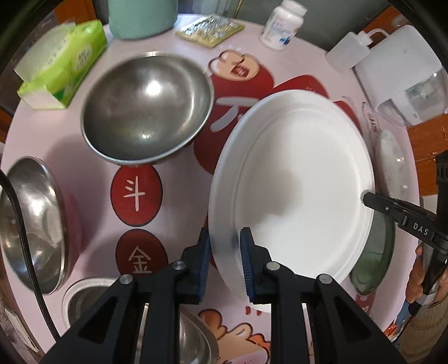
Looking at this photo, would you say the large white plate at pixel (297, 178) is nearer to the camera than the point at (232, 182)? Return JSON.

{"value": false}

Between the point at (327, 65) and the point at (195, 114), what's closest to the camera? Return JSON.

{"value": "point at (195, 114)"}

Check which of the point at (242, 109) and the point at (206, 84) is farther from the camera. Return JSON.

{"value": "point at (242, 109)"}

Depth estimate for the steel bowl at pixel (145, 108), please. Use meters. Return JSON.

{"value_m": 0.138}

Tell me the distance from the viewpoint to the point at (229, 50). Use meters. Return JSON.

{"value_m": 0.207}

Give me the depth of the point at (213, 291). Use meters. Return JSON.

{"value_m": 0.153}

Straight-line distance, the large white plate at pixel (297, 178) to the point at (206, 84)? Use meters. Return JSON.

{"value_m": 0.115}

